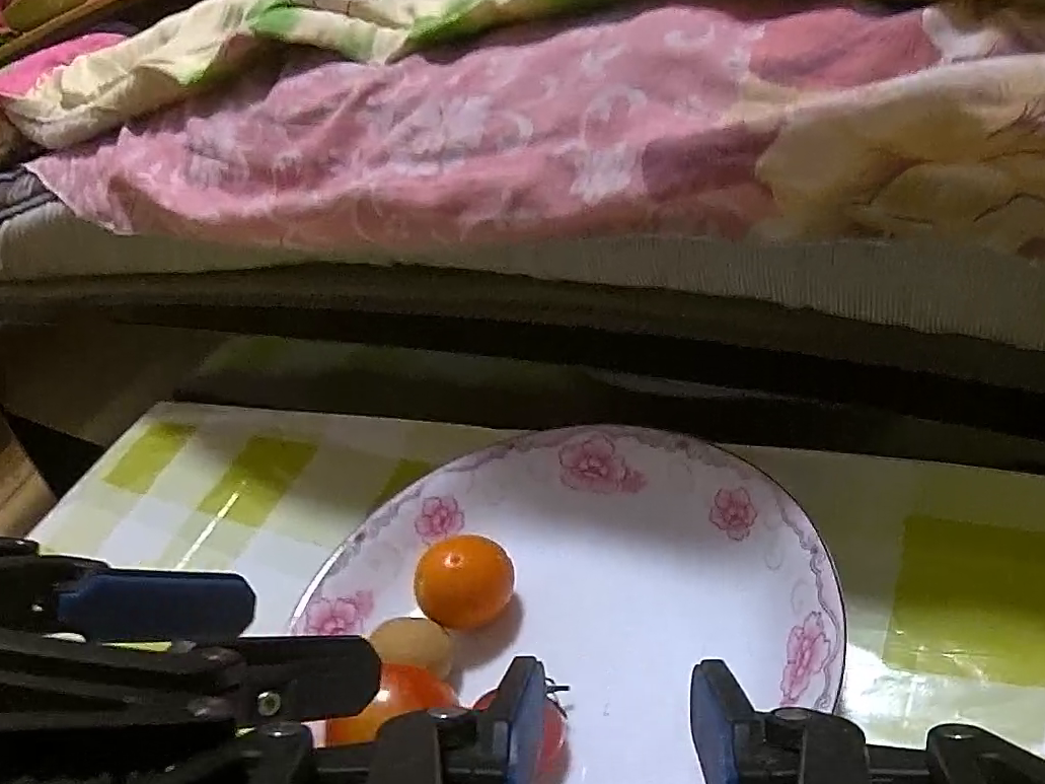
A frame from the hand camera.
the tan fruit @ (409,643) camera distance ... 23.7 cm.
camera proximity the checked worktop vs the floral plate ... The checked worktop.
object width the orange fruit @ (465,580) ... 3.4 cm.
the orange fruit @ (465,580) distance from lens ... 25.1 cm.
